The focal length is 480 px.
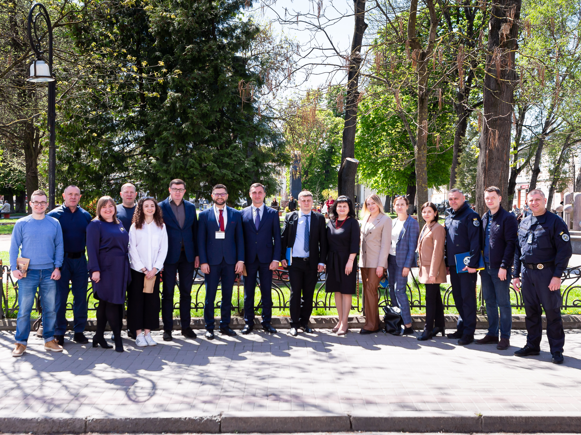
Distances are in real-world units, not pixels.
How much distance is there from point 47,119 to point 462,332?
14.1 metres

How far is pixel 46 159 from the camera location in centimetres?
2169

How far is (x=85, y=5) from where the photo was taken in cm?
1365

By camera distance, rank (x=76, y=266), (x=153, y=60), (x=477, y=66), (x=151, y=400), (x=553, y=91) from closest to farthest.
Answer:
(x=151, y=400) → (x=76, y=266) → (x=553, y=91) → (x=477, y=66) → (x=153, y=60)

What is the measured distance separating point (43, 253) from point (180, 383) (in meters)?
2.60

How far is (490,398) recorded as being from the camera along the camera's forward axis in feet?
15.2

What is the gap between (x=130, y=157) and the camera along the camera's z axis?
18.3m

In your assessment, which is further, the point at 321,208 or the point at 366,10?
the point at 321,208

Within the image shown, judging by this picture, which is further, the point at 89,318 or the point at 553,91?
the point at 553,91

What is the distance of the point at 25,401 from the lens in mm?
4509

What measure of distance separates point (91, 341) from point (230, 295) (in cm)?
203

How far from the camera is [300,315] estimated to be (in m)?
7.31

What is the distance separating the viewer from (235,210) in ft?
22.8

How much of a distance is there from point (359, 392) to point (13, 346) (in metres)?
4.65

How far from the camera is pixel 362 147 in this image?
117ft

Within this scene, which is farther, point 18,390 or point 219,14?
point 219,14

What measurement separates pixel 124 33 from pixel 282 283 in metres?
12.1

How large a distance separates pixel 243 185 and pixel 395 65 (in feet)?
31.9

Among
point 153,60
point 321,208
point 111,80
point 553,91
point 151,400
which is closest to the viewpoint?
point 151,400

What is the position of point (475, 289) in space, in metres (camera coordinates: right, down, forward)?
(2.57, 1.00, 6.68)

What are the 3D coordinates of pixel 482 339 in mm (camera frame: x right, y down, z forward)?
(2665, 1702, 6677)

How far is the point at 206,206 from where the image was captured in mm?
36229

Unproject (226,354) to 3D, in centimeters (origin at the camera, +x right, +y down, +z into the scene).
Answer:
(-81, 175, 608)
